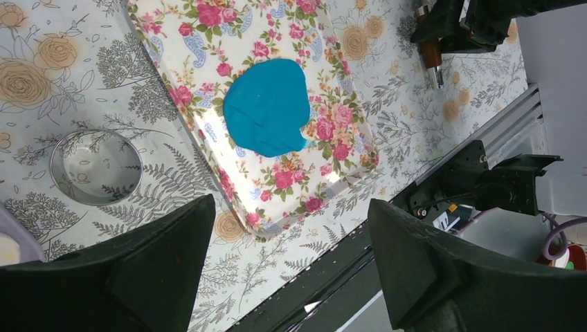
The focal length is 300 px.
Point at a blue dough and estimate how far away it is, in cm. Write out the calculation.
Position in the image: (266, 100)
Edge pixels: (258, 64), (274, 156)
Apparent size = √((274 - 258)² + (156 - 64)²) = 93 px
True size ≈ 10.9 cm
Depth = focal length · true size / apparent size = 300 · 10.9 / 93 = 35.2 cm
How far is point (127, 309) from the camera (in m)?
0.07
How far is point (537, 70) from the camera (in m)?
0.60
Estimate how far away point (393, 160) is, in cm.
45.9
